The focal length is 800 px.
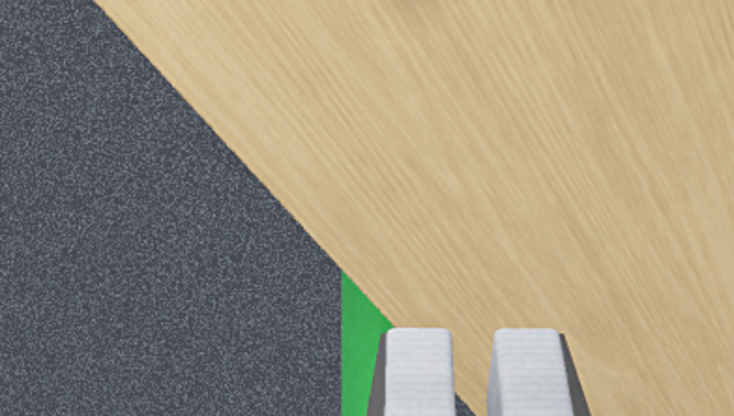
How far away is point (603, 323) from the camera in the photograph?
0.43 m

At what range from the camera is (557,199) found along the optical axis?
0.37 meters

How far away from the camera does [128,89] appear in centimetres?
140.7

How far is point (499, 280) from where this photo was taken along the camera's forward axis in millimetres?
405

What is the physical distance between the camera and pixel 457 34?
316 mm

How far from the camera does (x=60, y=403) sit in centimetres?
198.4

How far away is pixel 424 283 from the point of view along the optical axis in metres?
0.41

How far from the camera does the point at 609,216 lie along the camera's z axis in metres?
0.38
